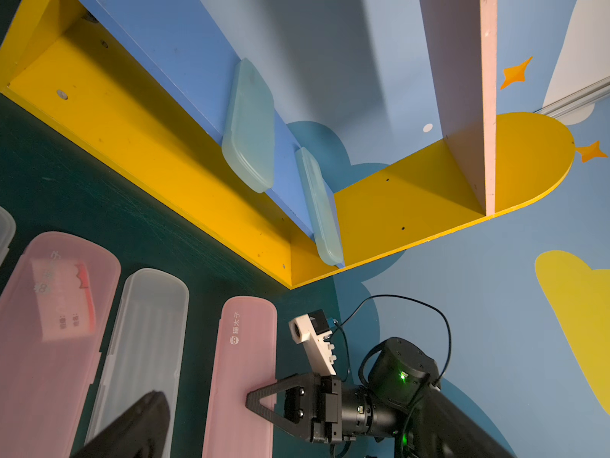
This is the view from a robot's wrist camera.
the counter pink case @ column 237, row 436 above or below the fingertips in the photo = below
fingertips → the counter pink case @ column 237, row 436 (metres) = 0.242
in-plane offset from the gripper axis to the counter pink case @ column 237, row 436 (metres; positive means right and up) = -0.063, -0.210
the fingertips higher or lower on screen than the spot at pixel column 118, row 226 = lower
